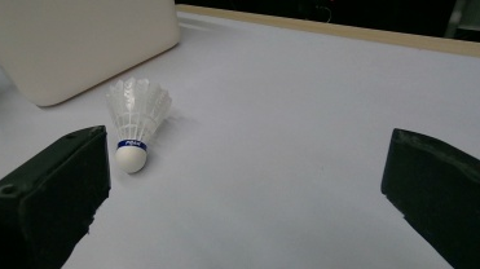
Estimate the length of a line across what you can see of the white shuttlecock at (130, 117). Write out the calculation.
Actual size ≈ 6.8 cm
Edge pixels: (116, 150), (147, 80)
Size in the image = √((147 − 116)² + (150 − 80)²) = 77 px
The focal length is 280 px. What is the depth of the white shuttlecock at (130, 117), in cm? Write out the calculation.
Distance = focal length × actual size / size in the image = 280 × 6.8 / 77 = 24.7 cm
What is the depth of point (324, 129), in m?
0.248
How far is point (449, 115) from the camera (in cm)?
23.8
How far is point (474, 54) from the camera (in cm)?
30.7
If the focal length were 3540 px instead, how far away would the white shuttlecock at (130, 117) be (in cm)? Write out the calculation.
Distance = focal length × actual size / size in the image = 3540 × 6.8 / 77 = 312.6 cm
